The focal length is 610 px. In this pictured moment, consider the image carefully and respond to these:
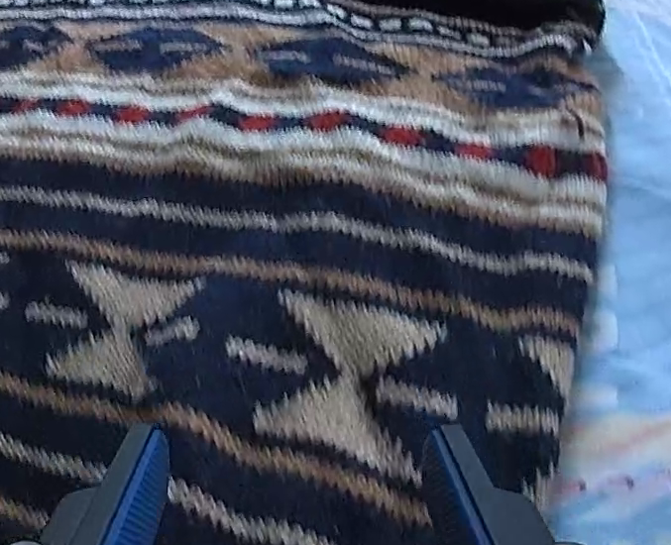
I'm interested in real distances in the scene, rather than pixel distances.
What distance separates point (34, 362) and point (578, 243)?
0.168 meters

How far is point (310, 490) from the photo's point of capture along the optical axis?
137mm

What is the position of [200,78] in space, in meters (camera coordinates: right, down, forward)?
(-0.052, -0.076, 0.228)

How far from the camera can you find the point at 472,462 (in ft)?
0.333

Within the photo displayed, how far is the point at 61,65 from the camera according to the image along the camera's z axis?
23.7 centimetres

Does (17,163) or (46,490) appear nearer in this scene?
(46,490)

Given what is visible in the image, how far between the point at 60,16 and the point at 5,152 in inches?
4.08

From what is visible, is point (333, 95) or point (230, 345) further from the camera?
point (333, 95)

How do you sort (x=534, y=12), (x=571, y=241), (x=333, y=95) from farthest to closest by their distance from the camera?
(x=534, y=12) > (x=333, y=95) > (x=571, y=241)

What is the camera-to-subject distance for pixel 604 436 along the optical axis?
0.487 ft

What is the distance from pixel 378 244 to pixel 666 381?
0.312ft

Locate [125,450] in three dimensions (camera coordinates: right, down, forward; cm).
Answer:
(-3.9, 3.3, 10.5)

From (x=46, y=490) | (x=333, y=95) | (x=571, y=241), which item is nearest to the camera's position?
(x=46, y=490)

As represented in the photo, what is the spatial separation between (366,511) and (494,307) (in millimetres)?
68

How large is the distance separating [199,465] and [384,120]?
13.2 centimetres

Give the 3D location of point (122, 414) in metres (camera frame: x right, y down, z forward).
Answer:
(-0.057, 0.038, 0.154)

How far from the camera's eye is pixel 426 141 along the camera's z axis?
204mm

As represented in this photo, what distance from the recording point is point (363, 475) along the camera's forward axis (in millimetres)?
139

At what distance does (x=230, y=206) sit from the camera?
19.4cm

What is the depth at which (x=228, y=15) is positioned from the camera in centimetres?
26.1

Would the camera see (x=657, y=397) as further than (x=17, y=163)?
No

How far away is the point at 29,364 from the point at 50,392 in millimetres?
12

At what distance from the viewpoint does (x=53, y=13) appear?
270mm
